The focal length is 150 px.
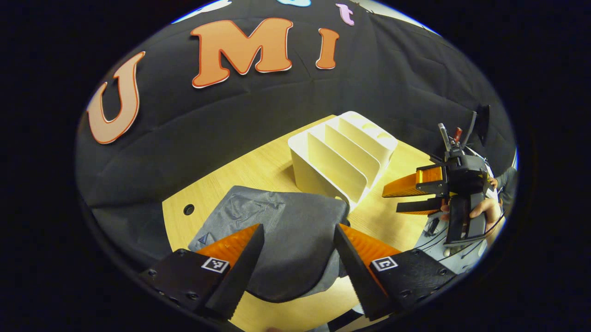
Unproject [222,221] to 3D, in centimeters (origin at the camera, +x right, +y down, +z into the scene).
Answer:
(-21.3, 17.4, 37.6)

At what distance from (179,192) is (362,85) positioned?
1386 mm

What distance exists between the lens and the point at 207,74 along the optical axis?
0.984 feet

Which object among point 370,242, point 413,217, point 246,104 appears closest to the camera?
point 370,242

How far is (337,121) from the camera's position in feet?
1.64

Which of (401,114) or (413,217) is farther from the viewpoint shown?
(401,114)

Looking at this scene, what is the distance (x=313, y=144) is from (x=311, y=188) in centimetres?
15.8

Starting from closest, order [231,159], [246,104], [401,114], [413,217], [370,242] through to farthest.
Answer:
1. [370,242]
2. [413,217]
3. [246,104]
4. [231,159]
5. [401,114]

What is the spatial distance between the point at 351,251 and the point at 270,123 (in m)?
0.65

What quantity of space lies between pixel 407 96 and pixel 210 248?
1.40 metres

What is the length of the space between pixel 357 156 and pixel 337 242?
1.208 feet

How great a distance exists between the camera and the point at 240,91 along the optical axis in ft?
1.40

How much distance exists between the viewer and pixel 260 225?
141 millimetres

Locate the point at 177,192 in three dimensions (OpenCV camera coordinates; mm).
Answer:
(-531, 122, 511)

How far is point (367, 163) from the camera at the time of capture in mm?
415

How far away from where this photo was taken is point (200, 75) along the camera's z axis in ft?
0.93

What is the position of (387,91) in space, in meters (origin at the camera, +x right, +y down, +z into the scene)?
(0.781, -0.740, 0.893)

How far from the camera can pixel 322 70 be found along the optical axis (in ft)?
1.90

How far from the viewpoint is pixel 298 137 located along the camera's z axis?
0.43 meters

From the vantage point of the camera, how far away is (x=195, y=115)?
37.5cm

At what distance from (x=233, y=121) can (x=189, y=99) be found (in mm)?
209

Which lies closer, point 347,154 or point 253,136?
point 347,154

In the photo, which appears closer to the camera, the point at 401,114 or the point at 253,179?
the point at 253,179
